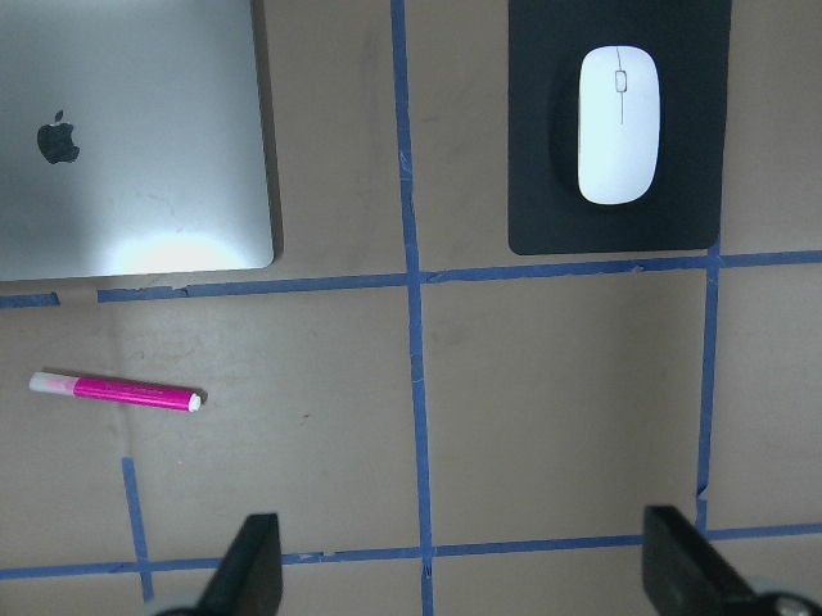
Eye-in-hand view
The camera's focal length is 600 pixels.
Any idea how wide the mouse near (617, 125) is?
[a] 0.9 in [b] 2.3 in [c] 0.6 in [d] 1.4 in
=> b
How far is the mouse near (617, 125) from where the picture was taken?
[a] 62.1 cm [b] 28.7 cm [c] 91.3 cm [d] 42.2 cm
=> d
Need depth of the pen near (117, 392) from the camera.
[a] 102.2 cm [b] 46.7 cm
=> b
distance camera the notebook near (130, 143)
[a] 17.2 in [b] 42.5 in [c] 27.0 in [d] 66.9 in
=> a
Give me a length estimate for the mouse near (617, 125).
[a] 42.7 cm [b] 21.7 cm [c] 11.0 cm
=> c
